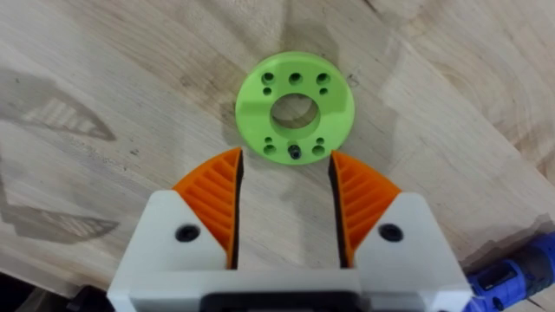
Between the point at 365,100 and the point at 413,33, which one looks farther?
the point at 365,100

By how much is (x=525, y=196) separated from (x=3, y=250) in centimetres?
52.9

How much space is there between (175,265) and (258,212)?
7.96 inches

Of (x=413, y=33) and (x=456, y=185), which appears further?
(x=456, y=185)

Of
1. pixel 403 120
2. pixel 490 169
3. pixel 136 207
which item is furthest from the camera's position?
pixel 136 207

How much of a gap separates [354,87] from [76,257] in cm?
33.6

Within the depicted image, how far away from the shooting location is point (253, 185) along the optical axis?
29.1 centimetres

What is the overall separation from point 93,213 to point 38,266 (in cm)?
11.5

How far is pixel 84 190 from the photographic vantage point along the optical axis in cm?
29.3

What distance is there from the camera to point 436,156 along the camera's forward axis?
27.3 centimetres

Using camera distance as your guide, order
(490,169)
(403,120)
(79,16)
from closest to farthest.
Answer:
(79,16), (403,120), (490,169)

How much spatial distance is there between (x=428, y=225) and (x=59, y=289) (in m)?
0.426

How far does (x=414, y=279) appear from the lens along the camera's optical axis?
0.328ft

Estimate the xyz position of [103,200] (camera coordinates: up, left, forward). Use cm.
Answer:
(-4.7, 16.8, 30.0)

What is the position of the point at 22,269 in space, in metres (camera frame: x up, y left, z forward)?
(-0.131, 0.287, 0.352)

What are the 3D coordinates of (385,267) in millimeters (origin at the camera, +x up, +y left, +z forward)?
(-38, -34, 104)

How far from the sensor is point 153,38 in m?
0.225

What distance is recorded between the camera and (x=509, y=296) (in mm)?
312

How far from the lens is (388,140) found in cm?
26.5

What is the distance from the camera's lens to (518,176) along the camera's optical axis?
11.18 inches

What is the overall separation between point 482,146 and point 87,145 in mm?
335

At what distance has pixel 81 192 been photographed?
0.295 meters

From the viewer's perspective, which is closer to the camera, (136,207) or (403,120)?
(403,120)
